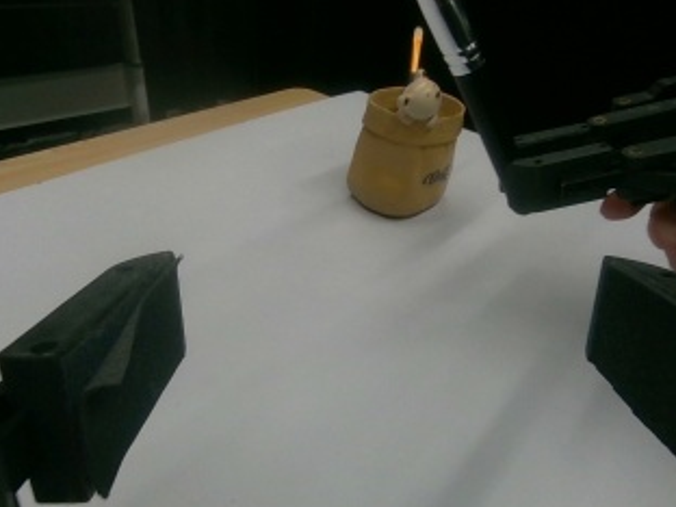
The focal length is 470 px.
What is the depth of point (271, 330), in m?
0.259
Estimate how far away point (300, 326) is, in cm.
26.3
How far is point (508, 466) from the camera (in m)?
0.207
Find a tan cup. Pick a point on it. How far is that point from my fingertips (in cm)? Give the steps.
Where the fingertips would meet: pixel (379, 285), depth ≈ 11.4 cm
Tan cup: pixel (399, 170), depth ≈ 33.8 cm
Forward = object depth − fingertip depth = 33.8 − 11.4 = 22.4 cm
Right of the fingertips ≈ 3.4 cm
Down from the fingertips ≈ -6.8 cm
Distance = √(forward² + right² + down²) = √(22.4² + 3.4² + (-6.8)²) = 23.7 cm
